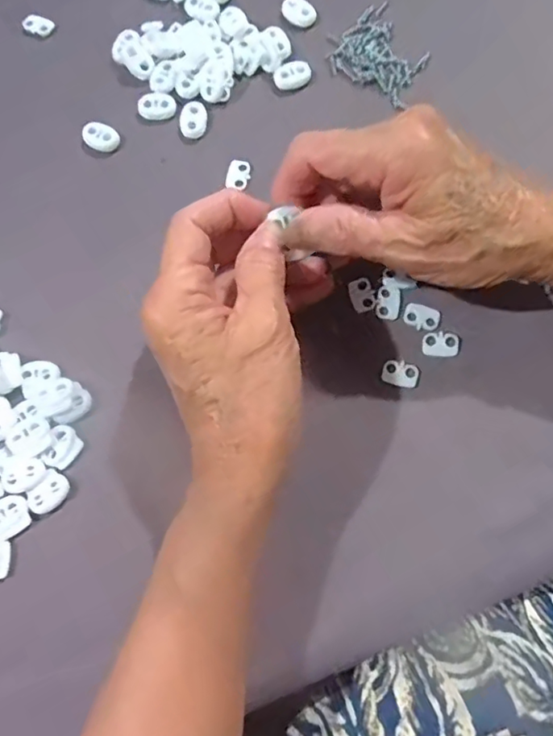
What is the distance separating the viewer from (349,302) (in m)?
0.304

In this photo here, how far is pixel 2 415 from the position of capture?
29.0 centimetres

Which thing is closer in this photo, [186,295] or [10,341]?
[186,295]

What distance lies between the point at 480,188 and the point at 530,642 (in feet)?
0.700

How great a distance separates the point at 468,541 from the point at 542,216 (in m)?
0.160

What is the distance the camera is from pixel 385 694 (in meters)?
0.281

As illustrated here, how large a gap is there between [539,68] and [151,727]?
0.588 m

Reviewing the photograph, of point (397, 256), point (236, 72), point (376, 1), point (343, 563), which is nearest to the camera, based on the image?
point (397, 256)

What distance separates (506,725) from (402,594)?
6.7 centimetres

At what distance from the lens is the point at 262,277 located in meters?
0.233

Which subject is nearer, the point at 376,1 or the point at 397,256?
the point at 397,256

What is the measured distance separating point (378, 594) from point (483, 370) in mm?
128

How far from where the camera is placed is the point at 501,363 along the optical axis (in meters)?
0.294

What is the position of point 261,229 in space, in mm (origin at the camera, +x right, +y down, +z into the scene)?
(-7, -63, 256)

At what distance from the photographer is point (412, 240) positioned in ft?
0.770

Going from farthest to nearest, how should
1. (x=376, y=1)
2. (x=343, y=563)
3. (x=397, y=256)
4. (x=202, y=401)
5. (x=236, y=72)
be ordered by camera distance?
(x=376, y=1), (x=236, y=72), (x=343, y=563), (x=397, y=256), (x=202, y=401)

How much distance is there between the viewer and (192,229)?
236 mm

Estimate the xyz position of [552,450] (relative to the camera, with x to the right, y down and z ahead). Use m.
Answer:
(0.142, 0.042, 0.287)

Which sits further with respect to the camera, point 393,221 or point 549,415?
point 549,415

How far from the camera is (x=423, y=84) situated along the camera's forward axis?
60.1 centimetres

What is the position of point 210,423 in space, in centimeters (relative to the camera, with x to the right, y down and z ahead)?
(-2.6, 2.2, 21.9)

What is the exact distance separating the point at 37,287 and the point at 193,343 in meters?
0.491

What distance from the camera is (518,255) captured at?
23.3 centimetres
